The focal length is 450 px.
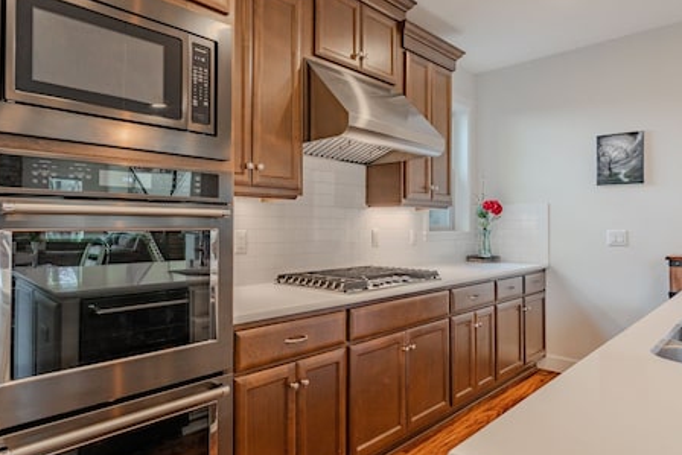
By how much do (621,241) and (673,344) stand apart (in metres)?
2.42

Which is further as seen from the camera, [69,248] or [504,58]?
[504,58]

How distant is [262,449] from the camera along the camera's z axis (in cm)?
170

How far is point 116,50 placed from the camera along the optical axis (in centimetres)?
129

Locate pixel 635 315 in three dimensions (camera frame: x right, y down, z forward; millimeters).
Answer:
(2128, 654, 3627)

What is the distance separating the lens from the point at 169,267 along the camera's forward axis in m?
1.41

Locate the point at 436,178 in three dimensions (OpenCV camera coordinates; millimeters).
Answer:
(661, -346, 3387)

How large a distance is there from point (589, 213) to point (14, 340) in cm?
390

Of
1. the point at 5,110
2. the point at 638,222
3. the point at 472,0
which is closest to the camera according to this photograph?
the point at 5,110

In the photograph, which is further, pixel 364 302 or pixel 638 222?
pixel 638 222

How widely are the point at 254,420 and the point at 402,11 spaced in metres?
2.55

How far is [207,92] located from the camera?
1.53 metres

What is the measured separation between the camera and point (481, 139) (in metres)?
4.38

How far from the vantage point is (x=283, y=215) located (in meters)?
2.57

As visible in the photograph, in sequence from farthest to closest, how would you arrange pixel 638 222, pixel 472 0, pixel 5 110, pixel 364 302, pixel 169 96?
pixel 638 222
pixel 472 0
pixel 364 302
pixel 169 96
pixel 5 110

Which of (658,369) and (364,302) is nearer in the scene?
(658,369)

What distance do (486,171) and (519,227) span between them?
59 cm

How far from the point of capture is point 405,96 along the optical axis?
3.02 m

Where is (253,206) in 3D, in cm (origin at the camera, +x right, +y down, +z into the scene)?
(-48, -11, 239)

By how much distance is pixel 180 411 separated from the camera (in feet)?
4.57

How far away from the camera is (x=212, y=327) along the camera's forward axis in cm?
152

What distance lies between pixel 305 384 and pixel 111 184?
3.65 ft

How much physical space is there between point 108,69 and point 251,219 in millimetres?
1212
